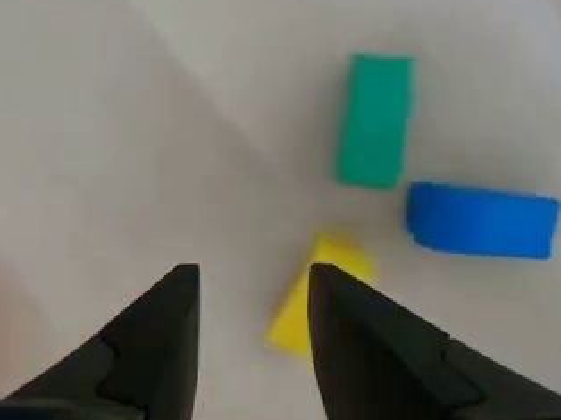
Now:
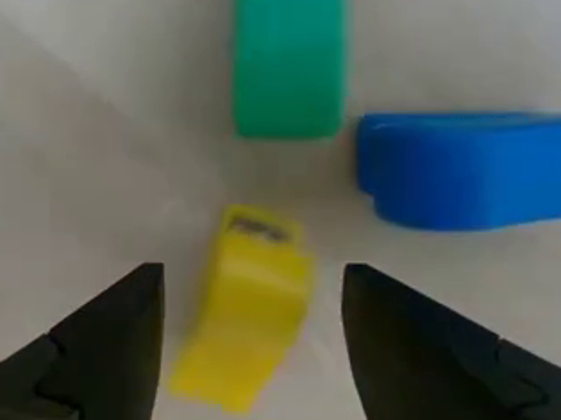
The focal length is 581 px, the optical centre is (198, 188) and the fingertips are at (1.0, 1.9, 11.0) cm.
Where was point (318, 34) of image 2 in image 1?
[392, 129]
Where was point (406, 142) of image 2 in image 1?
[438, 195]
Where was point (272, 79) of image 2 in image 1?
[363, 150]
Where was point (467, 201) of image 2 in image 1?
[470, 234]
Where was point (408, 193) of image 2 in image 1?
[435, 228]
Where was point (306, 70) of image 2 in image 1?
[383, 149]
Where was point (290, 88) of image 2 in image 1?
[373, 156]
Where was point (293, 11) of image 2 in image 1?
[380, 115]
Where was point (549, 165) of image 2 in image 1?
[525, 223]
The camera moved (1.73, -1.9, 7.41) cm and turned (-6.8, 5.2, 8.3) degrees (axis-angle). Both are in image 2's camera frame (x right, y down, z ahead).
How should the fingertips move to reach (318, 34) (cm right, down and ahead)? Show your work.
In image 1: (392, 129)
Lens distortion: small
With the camera's turn undone = (392, 129) rotated by (6.8, -5.2, -8.3) degrees = (323, 37)
Disparity in x = 323 − 318 = 5 px, too small to triangulate
Depth by eye ≈ 9.4 cm
Right of the camera = (x − centre x) × depth / focal length = (318 − 198) × 9.4 / 581 = 1.9 cm
Down from the camera = (y − centre y) × depth / focal length = (34 − 188) × 9.4 / 581 = -2.5 cm
Offset = (right, down, depth) − fingertips = (1.9, -2.5, 9.4) − (1.0, 1.9, 11.0) = (0.9, -4.4, -1.6) cm
Would the fingertips close on that exact spot? no
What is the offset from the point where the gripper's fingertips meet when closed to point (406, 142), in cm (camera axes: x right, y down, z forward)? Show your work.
In image 1: (438, 195)
Lens distortion: small
With the camera's turn undone = (438, 195) rotated by (6.8, -5.2, -8.3) degrees = (374, 97)
Disparity in y = 97 − 142 = -45 px
Pixels from centre = 97 − 188 = -91 px
Depth = (focal length × move down − pixels from centre × move ahead) / disparity = (581 × (-1.9) − (-91) × 7.41) / (-45) = (-1103.9 − (-674.31)) / (-45) = -429.59 / (-45) = 9.5 cm
Right of the camera = (x − centre x) × depth / focal length = (406 − 198) × 9.5 / 581 = 3.4 cm
Down from the camera = (y − centre y) × depth / focal length = (142 − 188) × 9.5 / 581 = -0.8 cm
Offset = (right, down, depth) − fingertips = (3.4, -0.8, 9.5) − (1.0, 1.9, 11.0) = (2.4, -2.7, -1.5) cm
Would the fingertips close on that exact spot? no
